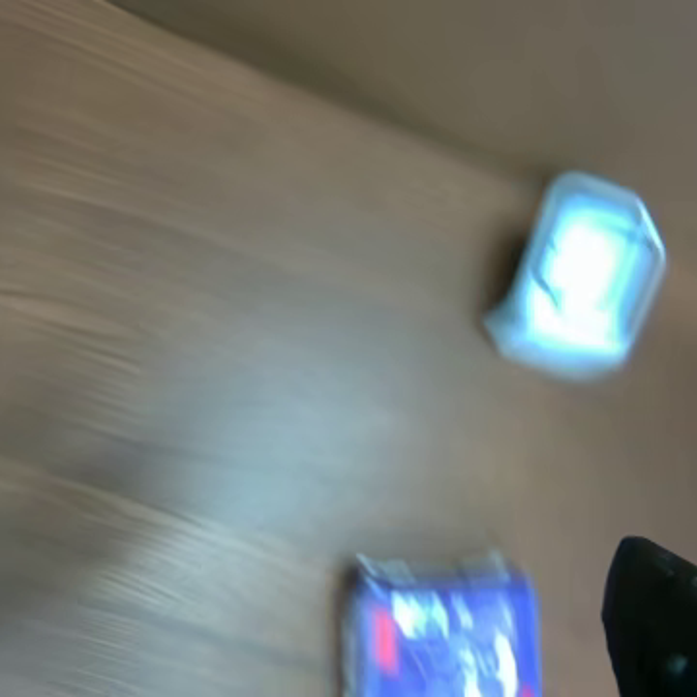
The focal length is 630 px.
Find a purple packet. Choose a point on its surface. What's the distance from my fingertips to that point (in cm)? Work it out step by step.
Where the fingertips would meet: pixel (259, 573), depth: about 9.5 cm
Purple packet: pixel (442, 622), depth: about 43.5 cm
Ahead = object depth - fingertip depth = 43.5 - 9.5 = 34.0 cm
Right of the fingertips: about 12.4 cm
Down from the fingertips: about 15.5 cm
Straight-line distance = sqrt(ahead^2 + right^2 + down^2) = sqrt(34.0^2 + 12.4^2 + 15.5^2) = 39.4 cm
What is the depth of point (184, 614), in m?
0.46
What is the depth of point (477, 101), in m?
0.53
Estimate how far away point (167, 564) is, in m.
0.46
